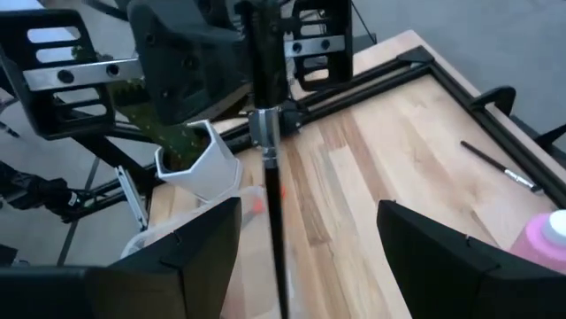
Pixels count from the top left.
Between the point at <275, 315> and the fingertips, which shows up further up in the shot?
The fingertips are further up in the shot.
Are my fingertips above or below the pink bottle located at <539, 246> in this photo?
The fingertips appear above the pink bottle located at <539, 246> in the photo.
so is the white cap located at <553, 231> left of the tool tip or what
No.
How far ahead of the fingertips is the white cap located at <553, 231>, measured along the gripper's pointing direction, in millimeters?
Roughly 122 millimeters ahead of the tips.
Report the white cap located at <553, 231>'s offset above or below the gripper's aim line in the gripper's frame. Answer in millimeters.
Move the gripper 94 millimeters down.
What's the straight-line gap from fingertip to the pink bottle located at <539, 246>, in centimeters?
I'd put it at 29 centimeters.
